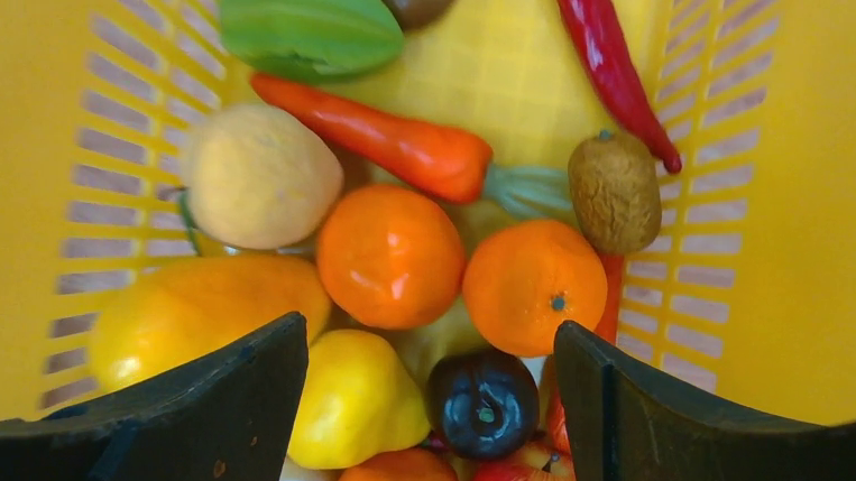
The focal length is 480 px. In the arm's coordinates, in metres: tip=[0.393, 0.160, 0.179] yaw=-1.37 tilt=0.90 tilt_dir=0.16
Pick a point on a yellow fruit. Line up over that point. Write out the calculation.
Yellow fruit: at (206, 299)
Where the gripper would land: (430, 304)
Offset right in the picture ~ -0.099 m
Offset up in the picture ~ 0.005 m
Picture right, in the arm's axes = (cos(yaw), sin(yaw)) = (cos(-1.37), sin(-1.37)) = (0.199, -0.980)
Picture up, in the arm's axes = (-sin(yaw), cos(yaw)) = (0.980, 0.199)
Move = offset right * picture right + offset up * picture up = -0.099 * (0.199, -0.980) + 0.005 * (0.980, 0.199) = (-0.015, 0.098) m
New position = tip + move = (0.393, 0.160) + (-0.015, 0.098) = (0.378, 0.258) m
Length of the move = sqrt((-0.015)**2 + 0.098**2) = 0.099 m
Lined up before moving (within 0.02 m)? 0.099 >= 0.02, so no
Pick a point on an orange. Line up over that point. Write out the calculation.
Orange: at (534, 280)
Where the gripper would land: (430, 304)
Offset right in the picture ~ 0.050 m
Offset up in the picture ~ 0.012 m
Picture right, in the arm's axes = (cos(yaw), sin(yaw)) = (cos(-1.37), sin(-1.37)) = (0.199, -0.980)
Picture up, in the arm's axes = (-sin(yaw), cos(yaw)) = (0.980, 0.199)
Move = offset right * picture right + offset up * picture up = 0.050 * (0.199, -0.980) + 0.012 * (0.980, 0.199) = (0.022, -0.047) m
New position = tip + move = (0.393, 0.160) + (0.022, -0.047) = (0.415, 0.113) m
Length of the move = sqrt(0.022**2 + (-0.047)**2) = 0.052 m
Lined up before moving (within 0.02 m)? 0.052 >= 0.02, so no
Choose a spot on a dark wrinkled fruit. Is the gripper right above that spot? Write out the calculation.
Dark wrinkled fruit: at (481, 384)
Where the gripper would land: (430, 304)
Offset right in the picture ~ 0.026 m
Offset up in the picture ~ -0.041 m
Picture right, in the arm's axes = (cos(yaw), sin(yaw)) = (cos(-1.37), sin(-1.37)) = (0.199, -0.980)
Picture up, in the arm's axes = (-sin(yaw), cos(yaw)) = (0.980, 0.199)
Move = offset right * picture right + offset up * picture up = 0.026 * (0.199, -0.980) + (-0.041) * (0.980, 0.199) = (-0.035, -0.034) m
New position = tip + move = (0.393, 0.160) + (-0.035, -0.034) = (0.358, 0.126) m
Length of the move = sqrt((-0.035)**2 + (-0.034)**2) = 0.049 m
Lined up (within 0.02 m)? 0.049 >= 0.02, so no
